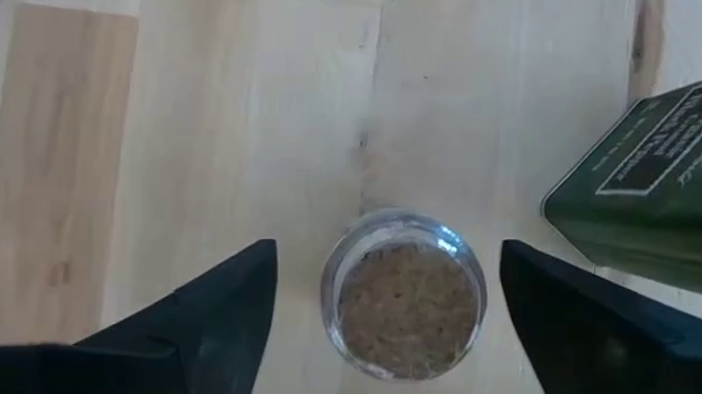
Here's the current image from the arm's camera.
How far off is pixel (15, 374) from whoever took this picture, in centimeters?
3.5 cm

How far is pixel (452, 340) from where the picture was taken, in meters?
0.096 m

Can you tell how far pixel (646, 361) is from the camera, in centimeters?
6.1 cm

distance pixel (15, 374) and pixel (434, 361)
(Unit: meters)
0.080 m

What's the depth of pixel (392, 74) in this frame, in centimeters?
15.0 cm

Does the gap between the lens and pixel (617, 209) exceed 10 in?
no

